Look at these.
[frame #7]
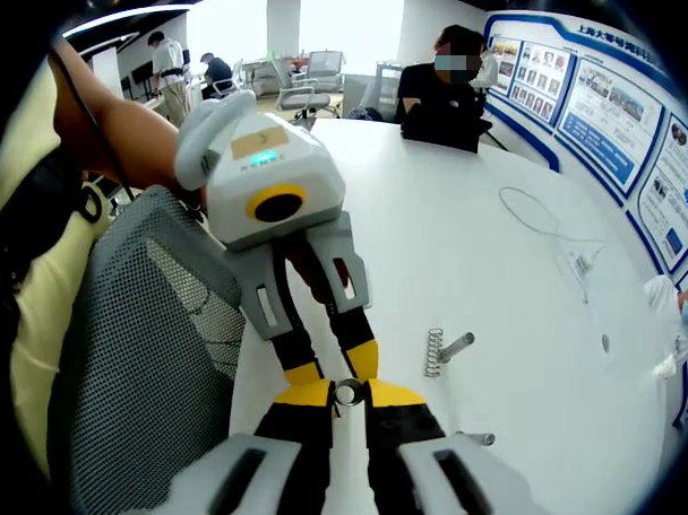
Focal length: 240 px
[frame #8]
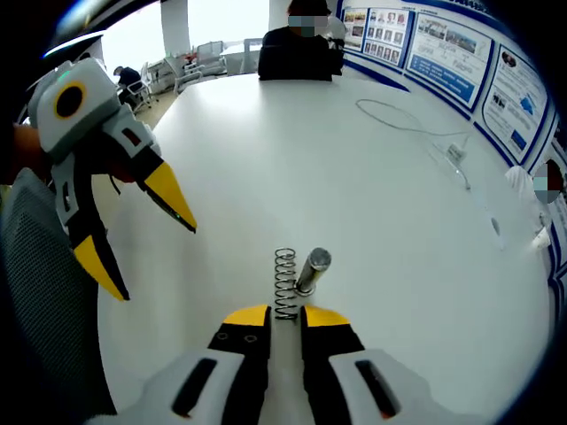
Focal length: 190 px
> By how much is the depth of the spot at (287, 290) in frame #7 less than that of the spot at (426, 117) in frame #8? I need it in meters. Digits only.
0.24
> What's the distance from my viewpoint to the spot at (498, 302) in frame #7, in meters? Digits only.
0.27
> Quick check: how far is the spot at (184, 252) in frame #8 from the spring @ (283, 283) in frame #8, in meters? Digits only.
0.09
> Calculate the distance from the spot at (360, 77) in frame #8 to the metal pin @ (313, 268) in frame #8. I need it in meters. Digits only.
3.82
